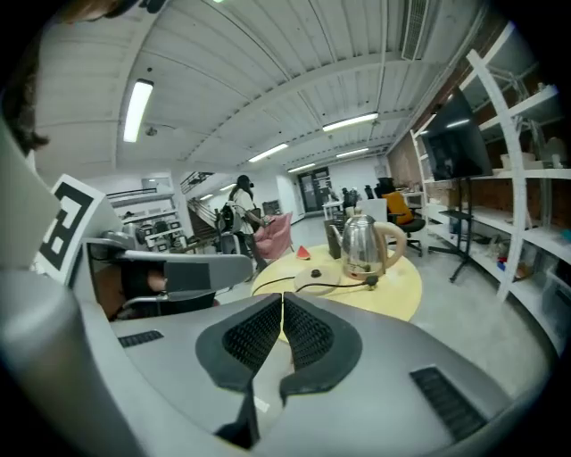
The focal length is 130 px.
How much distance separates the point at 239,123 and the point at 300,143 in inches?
81.92

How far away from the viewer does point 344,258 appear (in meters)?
0.421

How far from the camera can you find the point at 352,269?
0.387 metres

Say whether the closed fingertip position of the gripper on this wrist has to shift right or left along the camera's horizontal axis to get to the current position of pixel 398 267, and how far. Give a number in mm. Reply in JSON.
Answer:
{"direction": "right", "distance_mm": 389}

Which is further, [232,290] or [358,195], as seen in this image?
[358,195]

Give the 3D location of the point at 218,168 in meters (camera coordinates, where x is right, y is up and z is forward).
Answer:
(-2.224, 1.951, 4.055)

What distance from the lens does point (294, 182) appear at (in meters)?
5.656

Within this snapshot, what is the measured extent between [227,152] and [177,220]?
2330 mm

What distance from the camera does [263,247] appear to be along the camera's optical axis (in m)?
2.044

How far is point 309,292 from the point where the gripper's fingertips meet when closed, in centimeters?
30.8

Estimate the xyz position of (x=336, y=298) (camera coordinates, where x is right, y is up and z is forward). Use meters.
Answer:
(0.143, -0.197, 0.327)

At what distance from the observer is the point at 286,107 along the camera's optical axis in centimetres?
213.2

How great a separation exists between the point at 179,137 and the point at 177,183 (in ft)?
4.238

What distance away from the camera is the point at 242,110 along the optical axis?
74.98 inches

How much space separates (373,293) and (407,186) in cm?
515.7

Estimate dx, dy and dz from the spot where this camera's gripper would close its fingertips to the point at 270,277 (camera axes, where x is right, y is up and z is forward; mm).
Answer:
(-49, -156, 423)

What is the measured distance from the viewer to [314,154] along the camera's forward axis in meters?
5.026

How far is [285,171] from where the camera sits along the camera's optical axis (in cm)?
562.3

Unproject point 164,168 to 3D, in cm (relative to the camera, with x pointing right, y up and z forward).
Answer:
(-304.6, 147.8, 259.2)

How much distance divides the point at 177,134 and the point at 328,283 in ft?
9.456

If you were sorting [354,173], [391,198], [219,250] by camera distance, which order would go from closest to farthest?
[391,198] → [219,250] → [354,173]

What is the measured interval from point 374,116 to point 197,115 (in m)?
3.362

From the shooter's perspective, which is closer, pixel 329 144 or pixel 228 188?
pixel 329 144

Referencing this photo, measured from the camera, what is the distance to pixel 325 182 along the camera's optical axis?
520.8 cm

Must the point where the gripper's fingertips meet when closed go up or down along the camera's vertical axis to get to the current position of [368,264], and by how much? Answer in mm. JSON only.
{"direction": "down", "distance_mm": 64}

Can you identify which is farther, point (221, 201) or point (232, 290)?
point (221, 201)

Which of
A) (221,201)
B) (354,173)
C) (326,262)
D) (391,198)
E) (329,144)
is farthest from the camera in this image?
(221,201)
